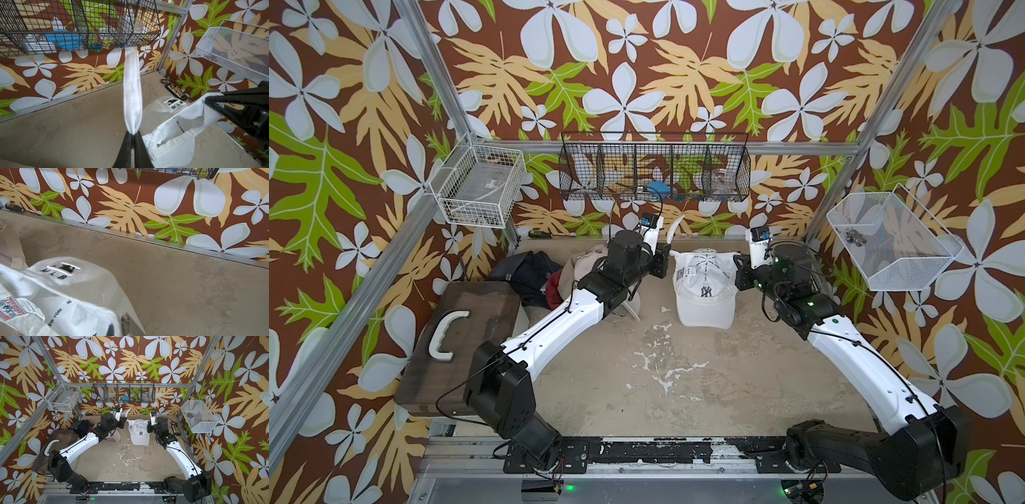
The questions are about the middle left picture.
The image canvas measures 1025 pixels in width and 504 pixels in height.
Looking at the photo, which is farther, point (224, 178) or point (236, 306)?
point (236, 306)

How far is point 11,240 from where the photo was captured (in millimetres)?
376

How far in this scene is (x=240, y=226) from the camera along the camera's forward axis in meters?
0.462

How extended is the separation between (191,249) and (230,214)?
14.5 centimetres

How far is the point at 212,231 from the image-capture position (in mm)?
494

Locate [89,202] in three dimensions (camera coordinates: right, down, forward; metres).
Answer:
(-0.167, -0.167, 0.535)

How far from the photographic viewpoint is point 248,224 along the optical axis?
0.454 meters

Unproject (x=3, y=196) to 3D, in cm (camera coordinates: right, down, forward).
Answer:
(-60.0, -23.6, 62.8)

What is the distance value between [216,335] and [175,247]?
0.255 meters

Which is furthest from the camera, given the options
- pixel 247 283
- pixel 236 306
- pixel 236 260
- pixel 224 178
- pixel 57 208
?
pixel 57 208

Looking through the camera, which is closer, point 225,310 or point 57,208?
point 225,310

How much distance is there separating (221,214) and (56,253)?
0.514 meters

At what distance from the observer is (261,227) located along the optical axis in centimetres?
45.1

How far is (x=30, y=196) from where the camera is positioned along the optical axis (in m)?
0.586

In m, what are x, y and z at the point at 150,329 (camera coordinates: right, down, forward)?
(0.035, 0.164, 0.366)

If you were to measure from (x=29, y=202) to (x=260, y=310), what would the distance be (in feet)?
2.794

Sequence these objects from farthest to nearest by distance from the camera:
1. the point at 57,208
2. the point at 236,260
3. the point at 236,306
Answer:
the point at 57,208
the point at 236,260
the point at 236,306

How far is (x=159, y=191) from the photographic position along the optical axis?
1.446 ft

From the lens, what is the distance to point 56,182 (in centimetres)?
50.1

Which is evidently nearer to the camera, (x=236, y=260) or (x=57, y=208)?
(x=236, y=260)

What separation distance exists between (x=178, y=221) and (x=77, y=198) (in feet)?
1.178

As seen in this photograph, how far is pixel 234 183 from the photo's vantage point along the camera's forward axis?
0.386 m

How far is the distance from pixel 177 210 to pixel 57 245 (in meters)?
0.413
